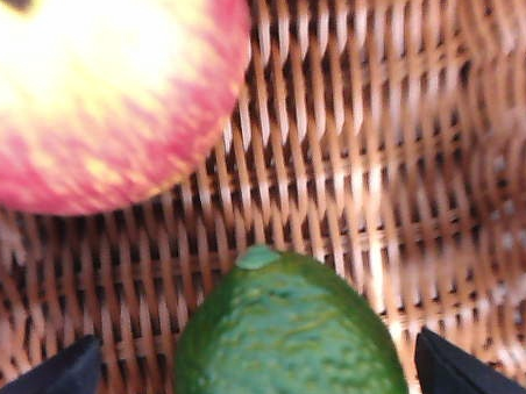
Looking from the camera, where would a wedge on the avocado at [292, 387] stop it from drifting sideways into the red-yellow apple at [55, 70], right or left?
left

Which way does the avocado at [292, 387] slide in the picture if it's pulled toward the red-yellow apple at [55, 70], left or right?
left

If rows were numbered upward starting from the bottom edge, which of the red-yellow apple at [55, 70] or the avocado at [292, 387] would be in a lower-numbered row?
the avocado

If you spun the picture half a turn, which of the red-yellow apple at [55, 70] or the avocado at [292, 387] would sit higher in the frame?
the avocado

